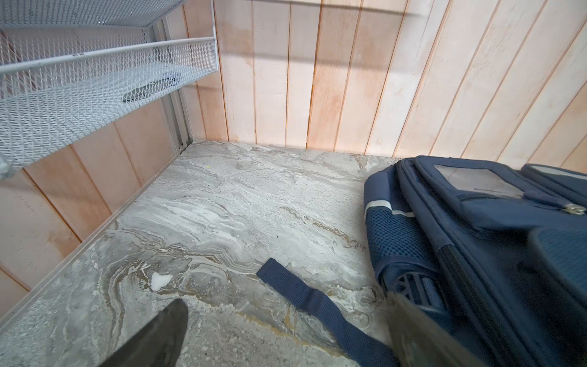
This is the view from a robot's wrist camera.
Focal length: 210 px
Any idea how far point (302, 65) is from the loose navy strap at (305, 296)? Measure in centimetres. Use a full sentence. Point (302, 65) and the loose navy strap at (305, 296) sit about 37.9 centimetres from each other.
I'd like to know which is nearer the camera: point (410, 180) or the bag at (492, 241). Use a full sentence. In this photo, of point (410, 180) and the bag at (492, 241), the one closer to the camera is the bag at (492, 241).
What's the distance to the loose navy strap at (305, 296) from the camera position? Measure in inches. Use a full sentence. In camera coordinates, the loose navy strap at (305, 296) has a depth of 8.0 inches.
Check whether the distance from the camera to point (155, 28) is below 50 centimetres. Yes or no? Yes
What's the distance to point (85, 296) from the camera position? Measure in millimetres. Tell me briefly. The distance between the lens and point (85, 296) is 195 millimetres.
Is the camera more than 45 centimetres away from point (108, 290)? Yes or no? No
